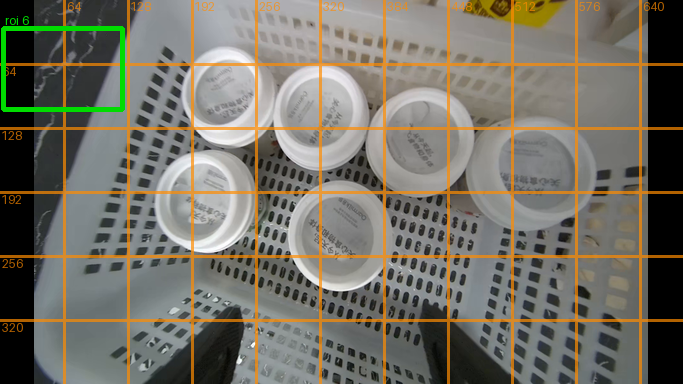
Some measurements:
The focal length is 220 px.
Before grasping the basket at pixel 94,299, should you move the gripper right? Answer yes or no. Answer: No.
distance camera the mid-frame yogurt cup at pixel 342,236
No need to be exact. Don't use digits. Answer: Fifteen centimetres.
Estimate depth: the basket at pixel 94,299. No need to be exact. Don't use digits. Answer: Fifteen centimetres.
